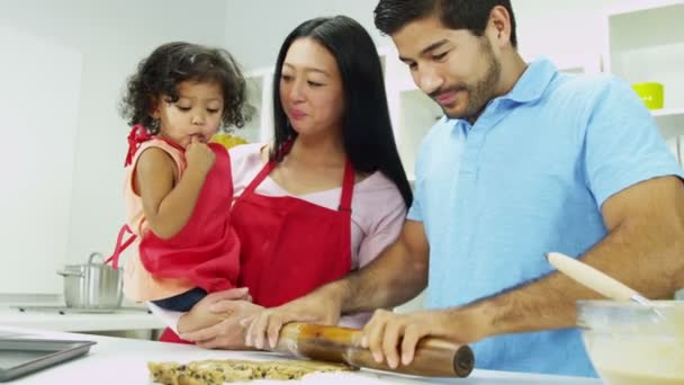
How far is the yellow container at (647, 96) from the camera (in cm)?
217.4
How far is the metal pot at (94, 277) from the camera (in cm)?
248.4
